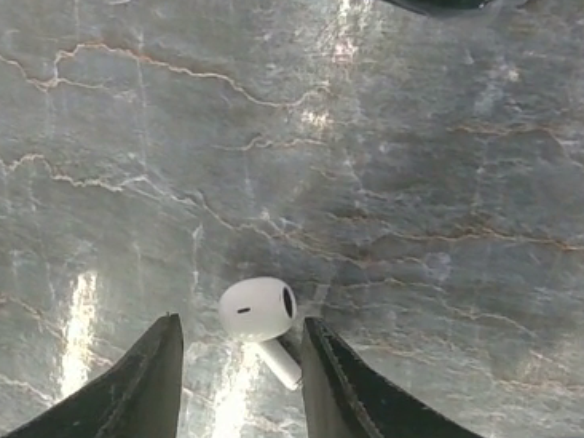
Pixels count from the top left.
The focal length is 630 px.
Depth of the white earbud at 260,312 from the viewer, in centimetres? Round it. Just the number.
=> 14
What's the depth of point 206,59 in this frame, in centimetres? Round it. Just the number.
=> 14
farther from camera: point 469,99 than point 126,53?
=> No
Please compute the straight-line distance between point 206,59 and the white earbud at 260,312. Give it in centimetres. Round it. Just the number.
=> 6
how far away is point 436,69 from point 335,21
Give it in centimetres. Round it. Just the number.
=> 2
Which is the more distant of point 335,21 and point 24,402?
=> point 24,402
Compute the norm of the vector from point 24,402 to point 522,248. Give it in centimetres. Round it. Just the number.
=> 17
